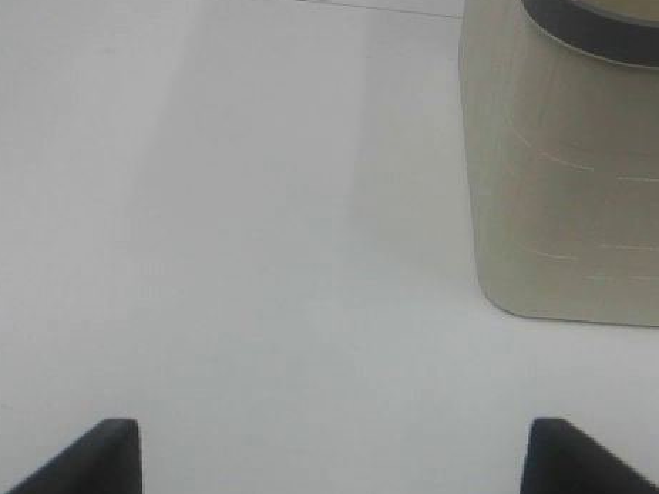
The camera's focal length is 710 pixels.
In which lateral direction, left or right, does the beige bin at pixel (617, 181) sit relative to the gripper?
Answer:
Right
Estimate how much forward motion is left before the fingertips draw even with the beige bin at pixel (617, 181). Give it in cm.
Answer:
22.7 cm
